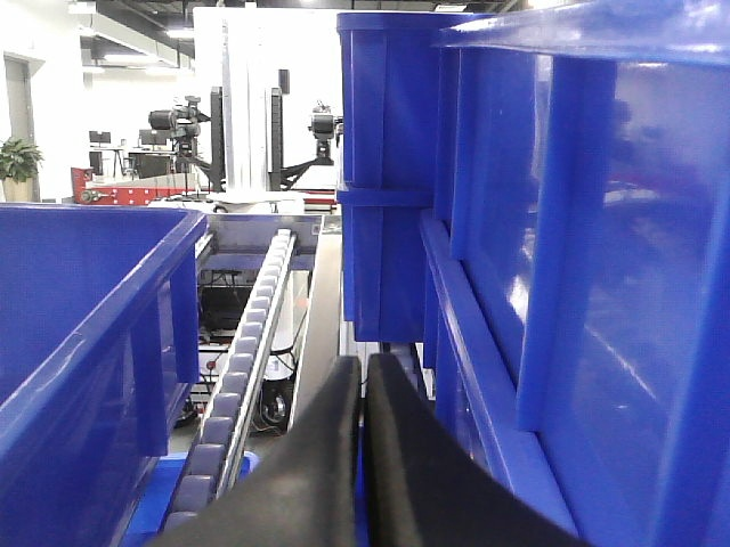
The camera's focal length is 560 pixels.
(1) Let me know the depth of the spot at pixel (232, 140). (in inches) Digits only.
Solution: 87.6
(2) Ranking the spot at pixel (181, 114) and the spot at pixel (610, 422) by distance from the camera, which comes out farther?
Solution: spot at pixel (181, 114)
(3) distance from camera to the spot at pixel (11, 326), in inches? Digits only.
Solution: 20.8
(4) Farther one, the spot at pixel (175, 285) or the spot at pixel (372, 491)?
Solution: spot at pixel (175, 285)
(5) Depth estimate for the spot at pixel (670, 370), please. (in inches) Digits only.
Solution: 5.6
